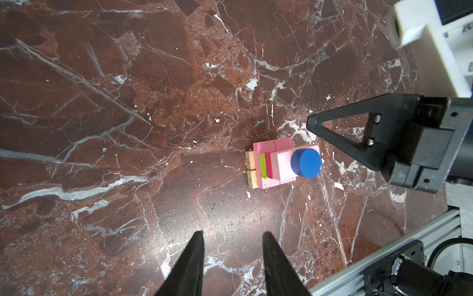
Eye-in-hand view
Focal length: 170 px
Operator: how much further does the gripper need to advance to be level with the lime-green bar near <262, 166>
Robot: 0.125 m
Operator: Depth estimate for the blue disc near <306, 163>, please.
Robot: 0.179 m
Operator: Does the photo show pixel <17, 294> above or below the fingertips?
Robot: below
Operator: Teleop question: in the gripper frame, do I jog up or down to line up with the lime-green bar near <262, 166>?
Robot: down
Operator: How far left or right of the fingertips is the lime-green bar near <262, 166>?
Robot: right: 0.038 m
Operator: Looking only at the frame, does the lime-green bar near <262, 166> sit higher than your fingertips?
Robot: yes
